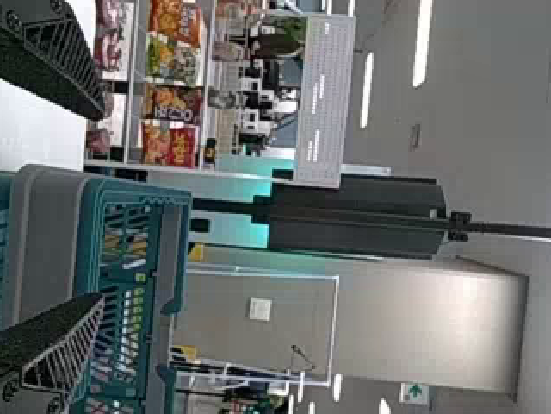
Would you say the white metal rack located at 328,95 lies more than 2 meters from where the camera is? No.
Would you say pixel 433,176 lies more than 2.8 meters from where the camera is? Yes.
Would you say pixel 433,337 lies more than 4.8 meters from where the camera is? No.
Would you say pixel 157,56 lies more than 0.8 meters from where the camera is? Yes.
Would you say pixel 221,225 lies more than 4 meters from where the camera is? No.
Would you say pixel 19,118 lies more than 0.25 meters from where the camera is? Yes.
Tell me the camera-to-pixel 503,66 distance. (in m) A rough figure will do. 2.9
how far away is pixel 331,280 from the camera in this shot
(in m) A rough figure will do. 2.1
